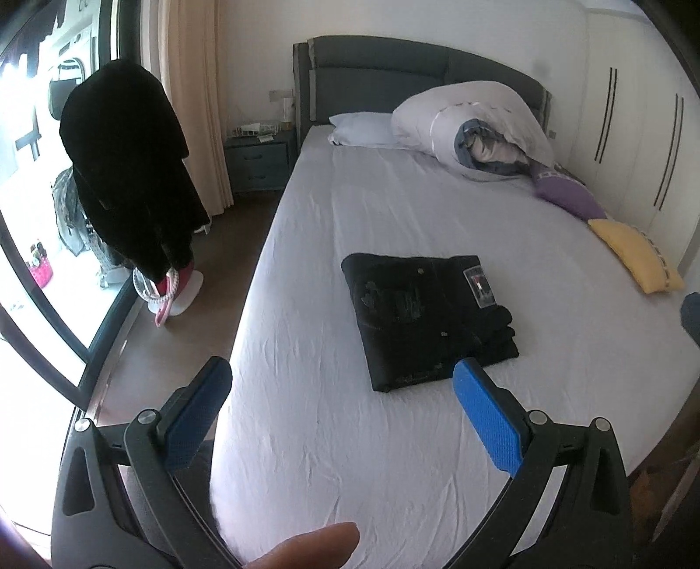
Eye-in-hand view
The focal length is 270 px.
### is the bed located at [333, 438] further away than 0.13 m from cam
yep

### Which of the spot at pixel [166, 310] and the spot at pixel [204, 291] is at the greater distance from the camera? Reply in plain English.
Between the spot at pixel [166, 310] and the spot at pixel [204, 291], the object deeper in the scene is the spot at pixel [204, 291].

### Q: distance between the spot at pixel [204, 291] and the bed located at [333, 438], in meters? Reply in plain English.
The real-world distance between the spot at pixel [204, 291] and the bed located at [333, 438] is approximately 1.198 m.

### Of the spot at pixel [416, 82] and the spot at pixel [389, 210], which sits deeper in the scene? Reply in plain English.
Of the spot at pixel [416, 82] and the spot at pixel [389, 210], the camera is farther from the spot at pixel [416, 82].

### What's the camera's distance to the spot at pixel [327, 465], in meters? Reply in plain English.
In camera coordinates, the spot at pixel [327, 465] has a depth of 0.278 m.

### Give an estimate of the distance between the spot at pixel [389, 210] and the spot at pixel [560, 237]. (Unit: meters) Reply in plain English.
distance from the spot at pixel [389, 210] to the spot at pixel [560, 237] is roughly 0.608 m

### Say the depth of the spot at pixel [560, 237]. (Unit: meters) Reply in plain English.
The camera sees the spot at pixel [560, 237] at a depth of 0.691 m.

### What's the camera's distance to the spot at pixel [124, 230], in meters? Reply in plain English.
The distance from the camera to the spot at pixel [124, 230] is 0.617 m.

